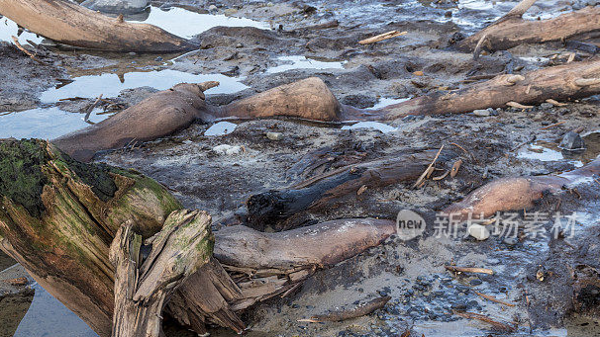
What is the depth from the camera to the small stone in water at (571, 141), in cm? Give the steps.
Opposite edges: (559, 145), (584, 145)
Physical span parallel to the image plane ≈ 25.1 cm
Span in the image = 584 - 559 = 25 px
Focal length ≈ 650 px
Depth = focal length * physical span / span in the image = 650 * 25.1 / 25 = 652.6 cm
